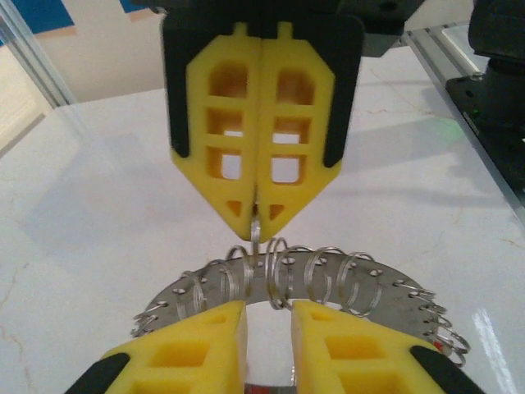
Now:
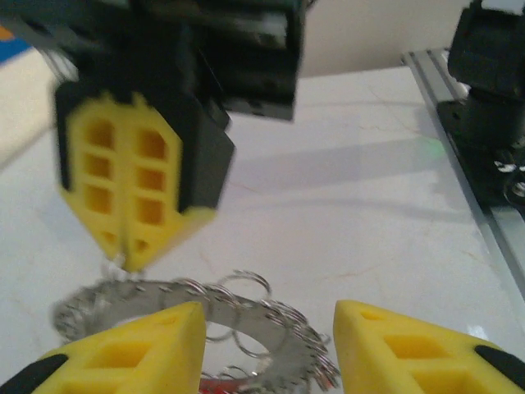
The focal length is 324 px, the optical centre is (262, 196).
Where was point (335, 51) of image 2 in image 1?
hidden
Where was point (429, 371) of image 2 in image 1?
on the gripper
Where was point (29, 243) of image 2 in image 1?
[12, 258]
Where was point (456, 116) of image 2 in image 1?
[470, 94]
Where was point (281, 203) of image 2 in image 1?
hidden
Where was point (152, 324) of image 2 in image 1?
on the gripper
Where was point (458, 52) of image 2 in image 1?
[483, 17]
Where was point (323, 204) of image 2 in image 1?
[339, 195]
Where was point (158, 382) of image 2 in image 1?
on the gripper
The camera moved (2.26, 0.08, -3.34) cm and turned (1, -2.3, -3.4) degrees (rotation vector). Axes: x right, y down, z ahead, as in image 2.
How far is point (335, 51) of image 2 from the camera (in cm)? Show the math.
Match in image 1: hidden, so can't triangulate
Depth by eye ≈ 62.5 cm
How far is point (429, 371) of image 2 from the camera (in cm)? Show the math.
Match in image 1: it moves with the camera, so can't triangulate
Depth by eye ≈ 5.8 cm
